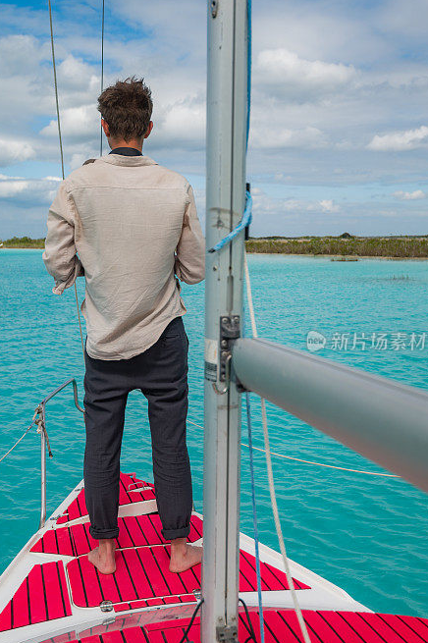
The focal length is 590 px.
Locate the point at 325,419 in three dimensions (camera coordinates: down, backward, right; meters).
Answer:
(0.15, -0.89, 0.17)

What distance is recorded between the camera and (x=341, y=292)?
36.6m

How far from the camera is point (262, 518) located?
5238 mm

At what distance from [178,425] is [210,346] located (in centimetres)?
91

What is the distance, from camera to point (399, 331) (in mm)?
20467

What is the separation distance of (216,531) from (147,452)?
562 centimetres

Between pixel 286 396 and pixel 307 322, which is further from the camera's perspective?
pixel 307 322

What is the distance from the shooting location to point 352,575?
14.0ft

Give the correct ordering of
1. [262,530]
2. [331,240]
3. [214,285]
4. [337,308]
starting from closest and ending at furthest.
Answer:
1. [214,285]
2. [262,530]
3. [337,308]
4. [331,240]

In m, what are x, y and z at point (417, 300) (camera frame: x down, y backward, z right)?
(-1.16, -33.93, 11.58)

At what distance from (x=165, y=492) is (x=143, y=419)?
5.89 m

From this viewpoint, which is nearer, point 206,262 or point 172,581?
point 206,262

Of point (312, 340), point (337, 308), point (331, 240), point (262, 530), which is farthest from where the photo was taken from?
point (331, 240)

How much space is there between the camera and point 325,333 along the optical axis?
18.5m

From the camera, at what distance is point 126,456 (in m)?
6.68

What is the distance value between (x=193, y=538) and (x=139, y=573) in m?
0.36

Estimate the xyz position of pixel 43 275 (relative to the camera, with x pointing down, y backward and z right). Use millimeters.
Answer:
(-3982, -50826, -14719)

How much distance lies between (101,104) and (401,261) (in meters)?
70.5

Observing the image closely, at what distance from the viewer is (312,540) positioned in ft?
15.7

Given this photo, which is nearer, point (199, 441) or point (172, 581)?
point (172, 581)

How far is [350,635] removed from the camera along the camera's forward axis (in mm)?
1890

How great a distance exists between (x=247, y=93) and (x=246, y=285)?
0.43 meters

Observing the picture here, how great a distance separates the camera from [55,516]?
2.84m
